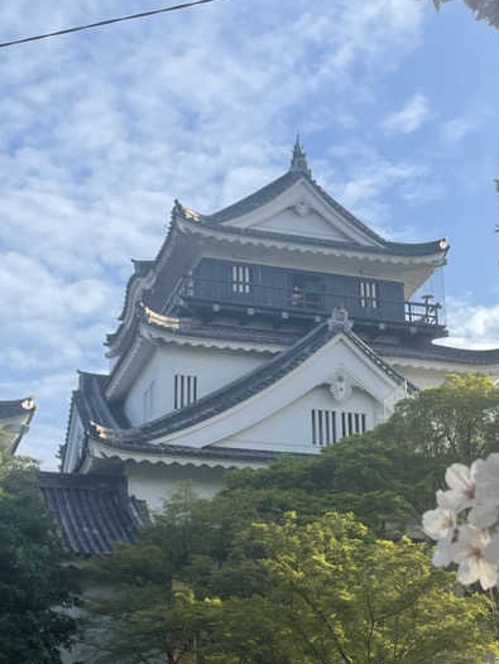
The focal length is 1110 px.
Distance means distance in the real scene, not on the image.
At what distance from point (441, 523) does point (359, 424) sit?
2411cm

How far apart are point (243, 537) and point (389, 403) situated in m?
10.9

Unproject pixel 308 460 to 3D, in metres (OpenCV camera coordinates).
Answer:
(1.11, 2.40, 20.67)

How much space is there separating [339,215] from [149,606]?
17.3 metres

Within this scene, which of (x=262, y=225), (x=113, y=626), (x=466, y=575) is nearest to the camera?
(x=466, y=575)

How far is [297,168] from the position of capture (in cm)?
3236

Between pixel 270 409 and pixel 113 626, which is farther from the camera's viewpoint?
pixel 270 409

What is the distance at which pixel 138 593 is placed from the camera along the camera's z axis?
1743 centimetres

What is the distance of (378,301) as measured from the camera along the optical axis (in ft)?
105

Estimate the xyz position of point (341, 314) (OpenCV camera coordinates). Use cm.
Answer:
(222, -41, 2674)

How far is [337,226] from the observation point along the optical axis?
32277mm

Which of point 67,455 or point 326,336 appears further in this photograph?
point 67,455

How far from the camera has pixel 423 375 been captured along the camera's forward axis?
30485mm

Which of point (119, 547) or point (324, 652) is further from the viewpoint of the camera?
point (119, 547)

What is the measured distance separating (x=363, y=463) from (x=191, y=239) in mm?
12463

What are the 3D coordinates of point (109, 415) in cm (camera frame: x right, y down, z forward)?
(-381, 231, 3065)

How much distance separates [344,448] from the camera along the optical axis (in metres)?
20.0

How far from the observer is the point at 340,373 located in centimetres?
2648

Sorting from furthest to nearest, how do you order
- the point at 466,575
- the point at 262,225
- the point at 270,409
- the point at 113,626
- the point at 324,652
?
the point at 262,225 → the point at 270,409 → the point at 113,626 → the point at 324,652 → the point at 466,575

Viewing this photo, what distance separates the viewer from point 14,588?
1593 centimetres

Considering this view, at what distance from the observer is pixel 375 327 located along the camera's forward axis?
30535mm

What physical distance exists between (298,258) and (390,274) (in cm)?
305

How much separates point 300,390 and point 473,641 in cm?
1235
